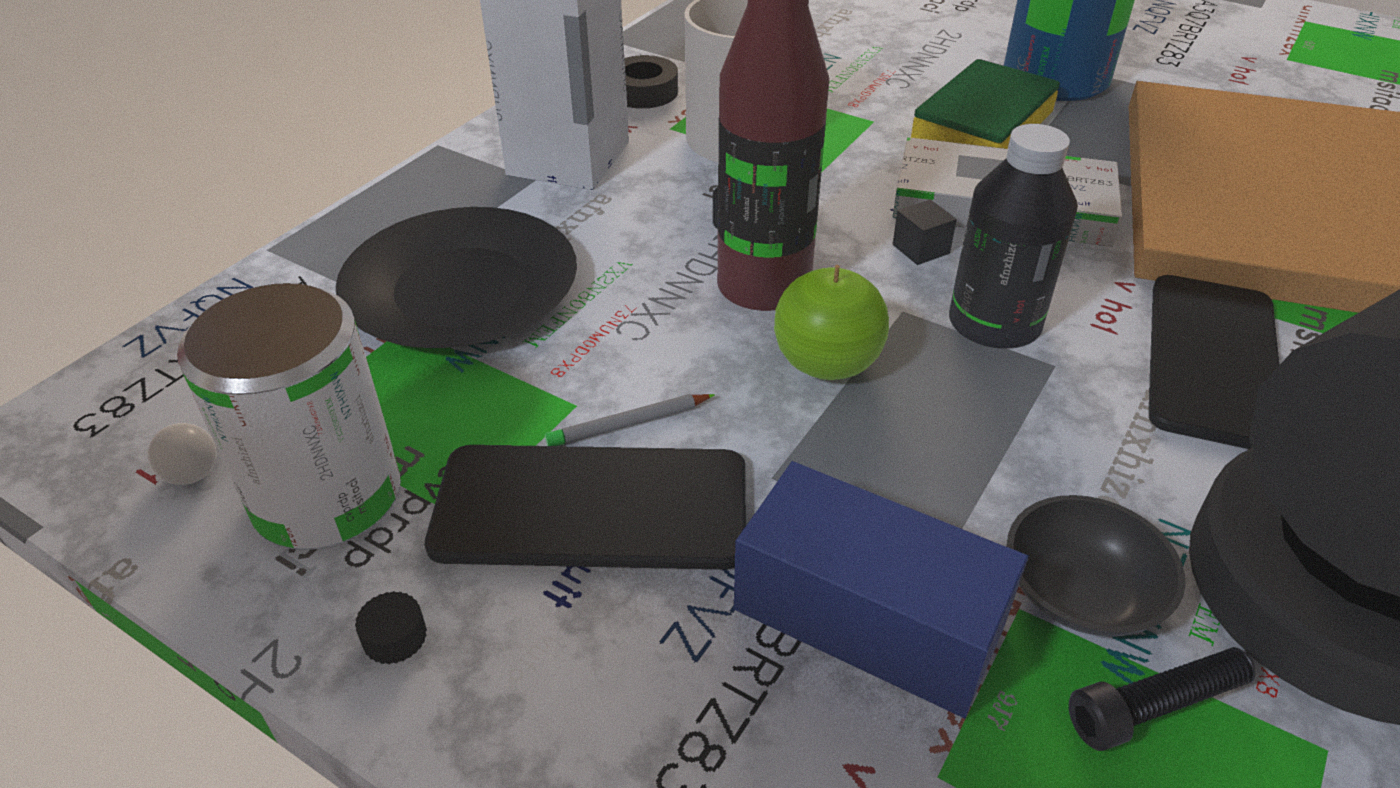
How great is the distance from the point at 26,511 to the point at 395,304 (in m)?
0.22

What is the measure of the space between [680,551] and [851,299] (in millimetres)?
166

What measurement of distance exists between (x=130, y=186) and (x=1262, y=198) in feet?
8.21

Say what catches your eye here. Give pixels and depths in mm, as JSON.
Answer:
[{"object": "bolt", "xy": [1153, 696], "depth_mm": 416}, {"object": "pen", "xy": [624, 419], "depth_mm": 552}]

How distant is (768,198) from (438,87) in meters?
2.48

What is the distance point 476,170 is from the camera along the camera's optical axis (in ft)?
2.48

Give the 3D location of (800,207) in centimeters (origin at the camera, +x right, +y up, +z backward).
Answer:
(5.7, 10.7, -58.8)

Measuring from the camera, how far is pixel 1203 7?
96.9 cm

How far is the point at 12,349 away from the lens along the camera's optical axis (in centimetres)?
201.1

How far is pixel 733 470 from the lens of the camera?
52.3 cm

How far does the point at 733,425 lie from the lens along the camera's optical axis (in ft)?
1.83

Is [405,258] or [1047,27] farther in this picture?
[1047,27]

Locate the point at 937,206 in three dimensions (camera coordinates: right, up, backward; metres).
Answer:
(0.154, 0.122, -0.669)

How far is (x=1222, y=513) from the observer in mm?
466

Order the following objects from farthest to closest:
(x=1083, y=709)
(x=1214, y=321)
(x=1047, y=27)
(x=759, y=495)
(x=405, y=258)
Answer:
(x=1047, y=27)
(x=405, y=258)
(x=1214, y=321)
(x=759, y=495)
(x=1083, y=709)

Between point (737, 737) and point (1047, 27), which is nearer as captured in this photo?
point (737, 737)

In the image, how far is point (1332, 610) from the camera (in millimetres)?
428

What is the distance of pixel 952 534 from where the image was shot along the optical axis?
43.7 centimetres
